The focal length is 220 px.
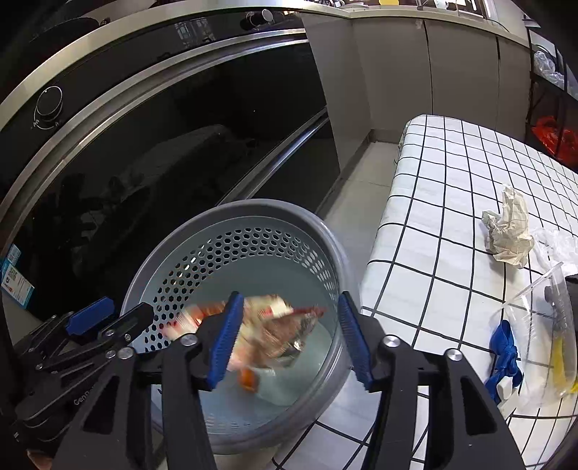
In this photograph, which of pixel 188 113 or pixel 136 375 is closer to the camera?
pixel 136 375

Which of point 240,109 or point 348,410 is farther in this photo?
point 240,109

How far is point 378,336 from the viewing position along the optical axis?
3.22 inches

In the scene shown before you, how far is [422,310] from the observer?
0.15 m

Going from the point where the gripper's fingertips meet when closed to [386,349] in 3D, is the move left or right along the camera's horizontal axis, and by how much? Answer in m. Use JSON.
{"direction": "right", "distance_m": 0.035}

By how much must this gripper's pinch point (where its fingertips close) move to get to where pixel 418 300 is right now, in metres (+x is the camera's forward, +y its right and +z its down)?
(0.023, 0.101, 0.006)

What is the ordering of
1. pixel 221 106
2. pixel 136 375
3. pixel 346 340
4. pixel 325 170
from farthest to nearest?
pixel 325 170
pixel 221 106
pixel 346 340
pixel 136 375

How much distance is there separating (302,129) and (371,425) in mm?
648

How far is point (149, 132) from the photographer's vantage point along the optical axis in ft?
0.83

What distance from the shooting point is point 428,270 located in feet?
0.54

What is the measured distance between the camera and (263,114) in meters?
0.43

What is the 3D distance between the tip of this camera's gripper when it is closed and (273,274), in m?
0.20

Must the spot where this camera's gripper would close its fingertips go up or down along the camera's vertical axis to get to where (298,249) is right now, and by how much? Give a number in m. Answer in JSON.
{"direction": "up", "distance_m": 0.033}

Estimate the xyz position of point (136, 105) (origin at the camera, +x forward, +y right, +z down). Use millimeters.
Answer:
(215, -223, -204)

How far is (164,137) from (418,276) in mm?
381

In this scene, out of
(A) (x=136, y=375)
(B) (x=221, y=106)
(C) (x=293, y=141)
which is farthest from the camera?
(C) (x=293, y=141)

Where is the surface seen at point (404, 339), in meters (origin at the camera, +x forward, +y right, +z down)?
(0.138, 0.084, 0.068)

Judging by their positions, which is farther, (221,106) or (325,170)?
(325,170)

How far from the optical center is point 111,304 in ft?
0.52

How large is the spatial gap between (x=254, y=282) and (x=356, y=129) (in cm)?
88.4

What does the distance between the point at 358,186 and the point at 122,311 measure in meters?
0.93

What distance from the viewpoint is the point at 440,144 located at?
0.27 metres

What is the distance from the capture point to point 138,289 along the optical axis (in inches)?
9.02

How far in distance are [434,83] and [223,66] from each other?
96.3cm

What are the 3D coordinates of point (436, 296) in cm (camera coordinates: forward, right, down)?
(14.9, 11.8, 4.0)

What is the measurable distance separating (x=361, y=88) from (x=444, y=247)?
40.34 inches

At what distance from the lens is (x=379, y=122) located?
3.292 feet
